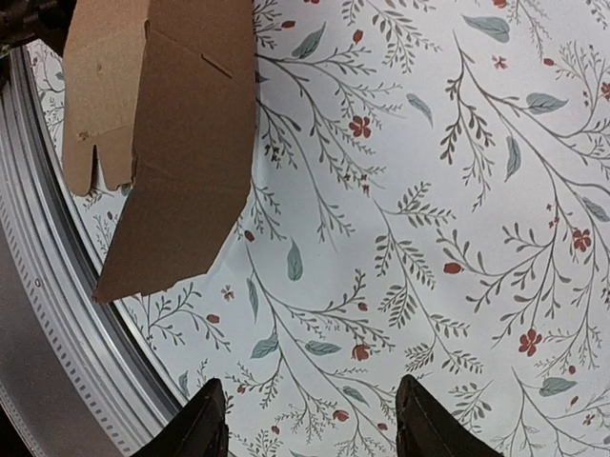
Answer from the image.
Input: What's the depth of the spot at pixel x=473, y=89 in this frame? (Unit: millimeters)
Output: 169mm
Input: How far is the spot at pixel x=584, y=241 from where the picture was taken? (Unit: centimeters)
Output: 15.7cm
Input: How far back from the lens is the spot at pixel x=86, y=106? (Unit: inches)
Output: 4.6in
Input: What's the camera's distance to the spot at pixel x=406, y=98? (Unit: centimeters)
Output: 18.0cm
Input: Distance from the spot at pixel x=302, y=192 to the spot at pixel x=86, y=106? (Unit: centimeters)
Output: 13.3cm
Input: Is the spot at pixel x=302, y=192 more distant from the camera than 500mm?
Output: No
